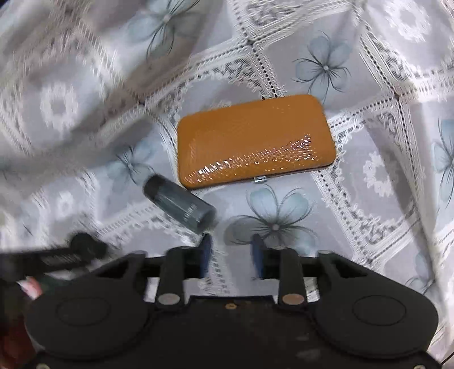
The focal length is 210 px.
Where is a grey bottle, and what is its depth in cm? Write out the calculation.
Location: (196, 214)
Edges: (170, 216), (187, 190)
Size in pixels = √((187 - 170)² + (216 - 190)²) = 31 px
Real size ≈ 2.7 cm
Distance from the camera = focal length · real size / size in pixels = 210 · 2.7 / 31 = 18.3 cm
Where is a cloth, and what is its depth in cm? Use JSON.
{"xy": [100, 83], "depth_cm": 13.0}
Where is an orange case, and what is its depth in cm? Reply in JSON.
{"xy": [281, 135], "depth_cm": 17.8}
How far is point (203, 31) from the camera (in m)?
0.13
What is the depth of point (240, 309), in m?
0.06
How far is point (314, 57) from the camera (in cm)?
15.5
